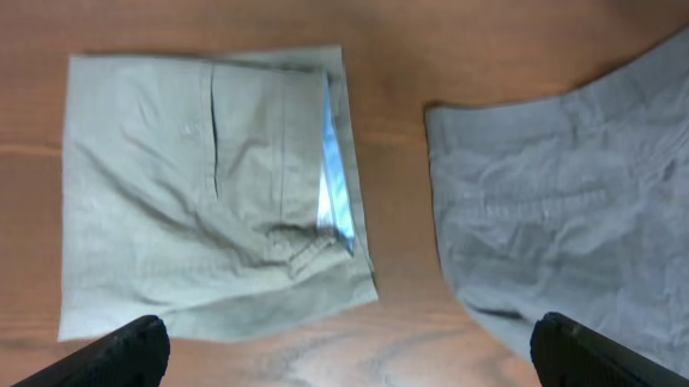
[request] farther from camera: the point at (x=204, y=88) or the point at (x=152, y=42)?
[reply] point at (x=152, y=42)
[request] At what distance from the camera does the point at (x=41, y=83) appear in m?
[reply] 0.428
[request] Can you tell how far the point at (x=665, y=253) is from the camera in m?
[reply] 0.383
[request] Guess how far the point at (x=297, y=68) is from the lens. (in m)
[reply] 0.407
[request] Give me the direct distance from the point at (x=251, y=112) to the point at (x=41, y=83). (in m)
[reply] 0.253
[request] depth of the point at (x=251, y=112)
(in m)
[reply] 0.373
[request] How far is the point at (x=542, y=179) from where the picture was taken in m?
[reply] 0.398
